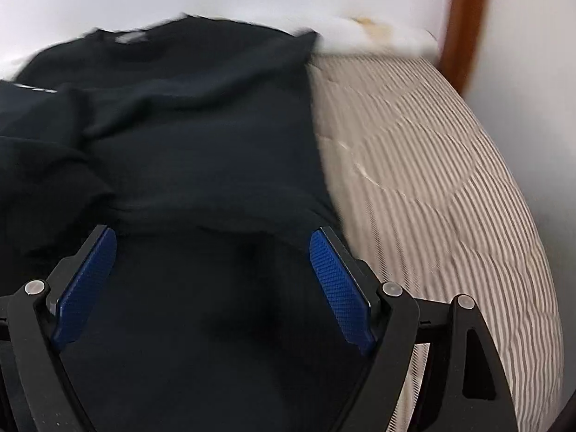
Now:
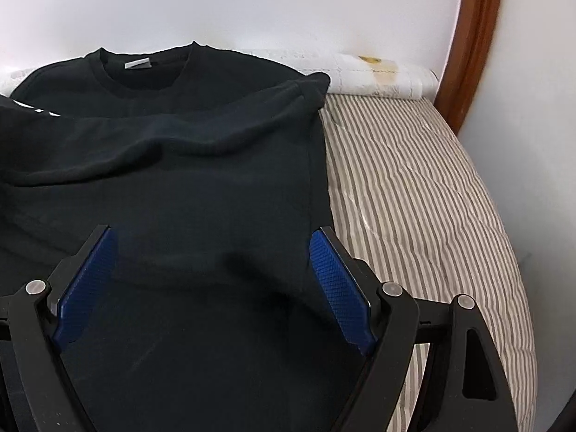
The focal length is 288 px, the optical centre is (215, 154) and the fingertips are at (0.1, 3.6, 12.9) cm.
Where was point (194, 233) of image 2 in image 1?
[185, 183]
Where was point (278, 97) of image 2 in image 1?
[269, 53]
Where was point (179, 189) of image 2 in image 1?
[171, 143]
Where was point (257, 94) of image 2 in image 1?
[247, 52]
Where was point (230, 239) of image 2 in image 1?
[222, 186]
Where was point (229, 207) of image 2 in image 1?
[220, 155]
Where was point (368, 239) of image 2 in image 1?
[366, 186]
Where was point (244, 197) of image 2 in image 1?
[234, 145]
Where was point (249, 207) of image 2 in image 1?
[239, 154]
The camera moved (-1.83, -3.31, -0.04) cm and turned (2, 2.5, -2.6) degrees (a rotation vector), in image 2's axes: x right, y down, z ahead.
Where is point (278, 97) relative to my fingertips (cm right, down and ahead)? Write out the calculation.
Match in image 1: (269, 53)
Lens distortion: too large to triangulate
Depth by eye ≈ 28.6 cm
Right of the camera ≈ 6.5 cm
Down from the camera ≈ -5.8 cm
From the fingertips = (right, down, depth) − fingertips = (6.5, -5.8, 28.6) − (0.1, 3.6, 12.9) = (6.4, -9.4, 15.7) cm
Would closing now pinch that exact spot? no
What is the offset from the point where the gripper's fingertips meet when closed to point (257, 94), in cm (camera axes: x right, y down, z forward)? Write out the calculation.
Match in image 1: (247, 52)
Lens distortion: too large to triangulate
Depth by eye ≈ 29.8 cm
Right of the camera ≈ 4.5 cm
Down from the camera ≈ -6.4 cm
From the fingertips = (right, down, depth) − fingertips = (4.5, -6.4, 29.8) − (0.1, 3.6, 12.9) = (4.4, -10.0, 16.9) cm
Would closing now pinch that exact spot? no
